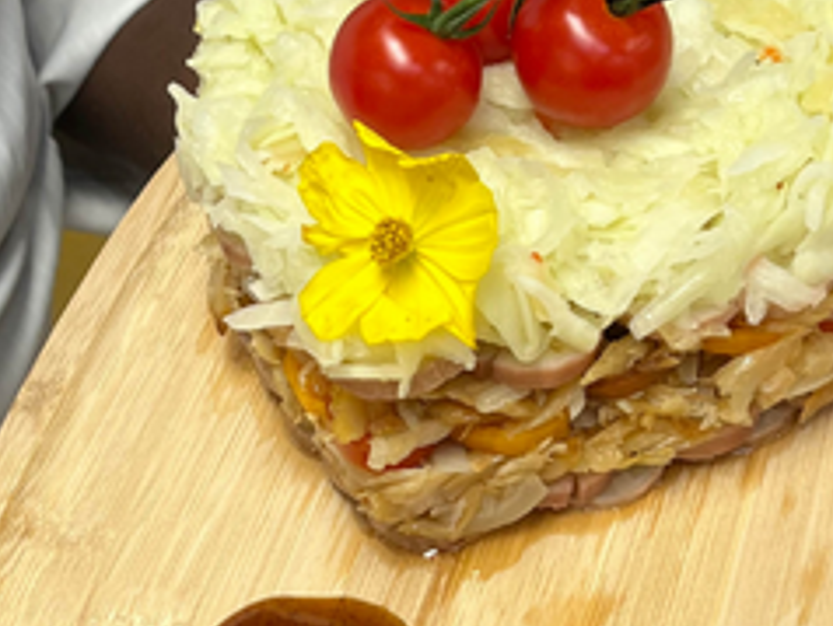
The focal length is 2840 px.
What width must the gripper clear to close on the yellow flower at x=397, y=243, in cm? 3.6 centimetres
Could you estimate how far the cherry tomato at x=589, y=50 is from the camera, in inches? 20.4 inches
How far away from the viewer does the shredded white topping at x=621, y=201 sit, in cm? 52.4 centimetres
